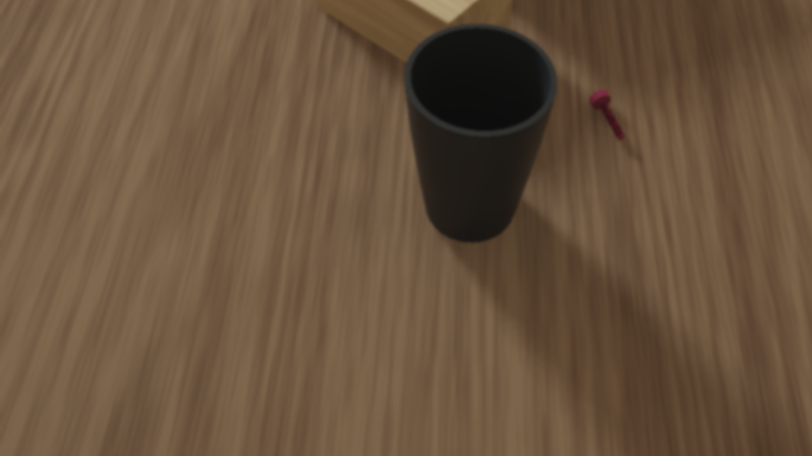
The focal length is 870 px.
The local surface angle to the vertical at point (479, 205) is 7 degrees.
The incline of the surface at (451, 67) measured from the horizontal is 85 degrees.
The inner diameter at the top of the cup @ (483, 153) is 5.0 cm.
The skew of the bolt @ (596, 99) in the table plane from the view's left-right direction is 73 degrees.
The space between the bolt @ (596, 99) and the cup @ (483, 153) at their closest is 5.4 cm.
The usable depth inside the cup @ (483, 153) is 7.1 cm.
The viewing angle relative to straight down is 33 degrees.
